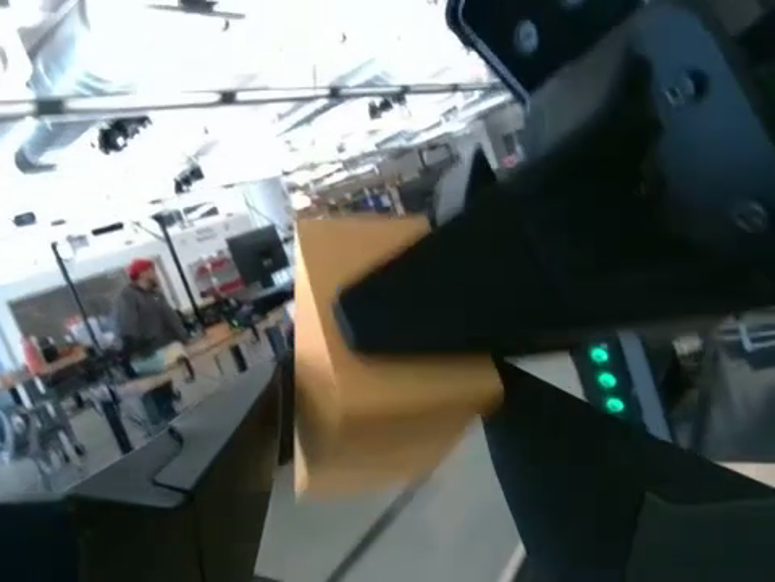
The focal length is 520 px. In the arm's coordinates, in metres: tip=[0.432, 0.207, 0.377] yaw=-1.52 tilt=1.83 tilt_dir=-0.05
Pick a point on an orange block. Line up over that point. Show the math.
Orange block: at (388, 409)
Going straight down, the gripper lands at: (387, 386)
Error right in the picture ≈ -0.001 m
Error up in the picture ≈ -0.022 m
Picture right, in the arm's axes = (cos(yaw), sin(yaw)) = (cos(-1.52), sin(-1.52)) = (0.051, -0.999)
Picture up, in the arm's axes = (-sin(yaw), cos(yaw)) = (0.999, 0.051)
Move = error right * picture right + error up * picture up = -0.001 * (0.051, -0.999) + (-0.022) * (0.999, 0.051) = (-0.022, 0.000) m
New position = tip + move = (0.432, 0.207) + (-0.022, 0.000) = (0.410, 0.207) m
Length of the move = sqrt((-0.022)^2 + 0.000^2) = 0.022 m
Lined up before the move (within 0.02 m)? 0.022 >= 0.02, so no
